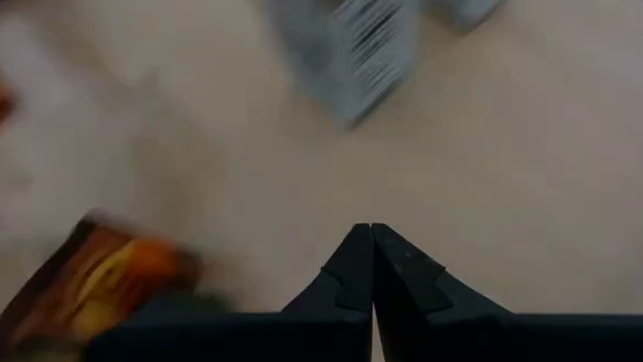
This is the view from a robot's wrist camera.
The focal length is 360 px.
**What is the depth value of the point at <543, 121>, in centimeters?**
Roughly 15.4 cm from the viewpoint.

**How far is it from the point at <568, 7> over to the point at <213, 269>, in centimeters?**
Approximately 30.2 cm.

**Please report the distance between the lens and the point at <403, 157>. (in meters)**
0.158 m, roughly.

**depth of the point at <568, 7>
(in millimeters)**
Maybe 168 mm.

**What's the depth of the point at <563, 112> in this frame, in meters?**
0.154 m.

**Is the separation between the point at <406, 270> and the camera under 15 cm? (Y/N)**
Y

